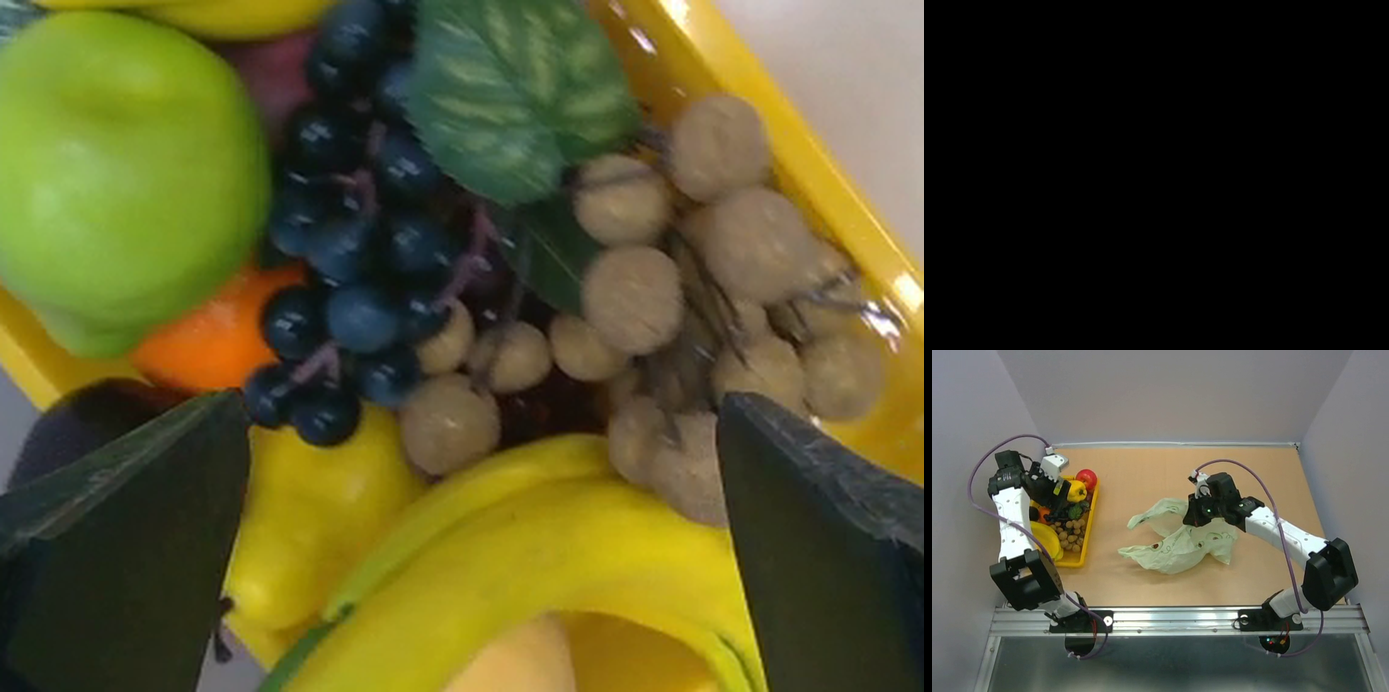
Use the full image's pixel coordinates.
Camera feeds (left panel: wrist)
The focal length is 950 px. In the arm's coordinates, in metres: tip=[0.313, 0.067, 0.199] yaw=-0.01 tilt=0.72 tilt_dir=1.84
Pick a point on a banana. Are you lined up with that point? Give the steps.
Banana: pixel (491, 618)
Going straight down, the gripper lands at: (592, 285)
Error right in the image ≈ -0.015 m
Error up in the image ≈ -0.070 m
Image right, in the arm's axes = (cos(yaw), sin(yaw)) = (cos(-0.01), sin(-0.01)) = (1.000, -0.010)
Image up, in the arm's axes = (-sin(yaw), cos(yaw)) = (0.010, 1.000)
Move = error right × image right + error up × image up = -0.015 × (1.000, -0.010) + (-0.070) × (0.010, 1.000) = (-0.016, -0.070) m
Goal = tip + move = (0.313, 0.067) + (-0.016, -0.070) = (0.297, -0.003) m
Length of the move = √((-0.016)² + (-0.070)²) = 0.072 m
Lined up (within 0.02 m)? 0.072 ≥ 0.02, so no
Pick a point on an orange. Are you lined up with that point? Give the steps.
Orange: pixel (209, 349)
Going straight down, the gripper lands at: (592, 285)
Error right in the image ≈ -0.109 m
Error up in the image ≈ -0.021 m
Image right, in the arm's axes = (cos(yaw), sin(yaw)) = (cos(-0.01), sin(-0.01)) = (1.000, -0.010)
Image up, in the arm's axes = (-sin(yaw), cos(yaw)) = (0.010, 1.000)
Move = error right × image right + error up × image up = -0.109 × (1.000, -0.010) + (-0.021) × (0.010, 1.000) = (-0.109, -0.020) m
Goal = tip + move = (0.313, 0.067) + (-0.109, -0.020) = (0.204, 0.047) m
Length of the move = √((-0.109)² + (-0.020)²) = 0.111 m
Lined up (within 0.02 m)? 0.111 ≥ 0.02, so no
